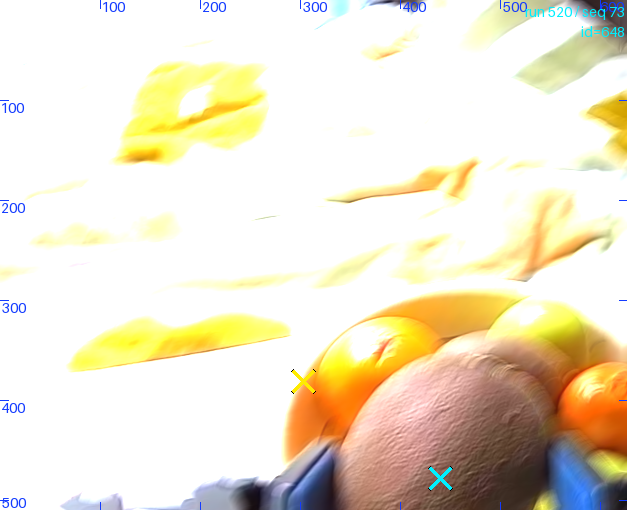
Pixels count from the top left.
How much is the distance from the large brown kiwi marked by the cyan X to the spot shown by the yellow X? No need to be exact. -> It's about 0.19 m.
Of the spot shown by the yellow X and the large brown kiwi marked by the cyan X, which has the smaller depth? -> I'd say the large brown kiwi marked by the cyan X.
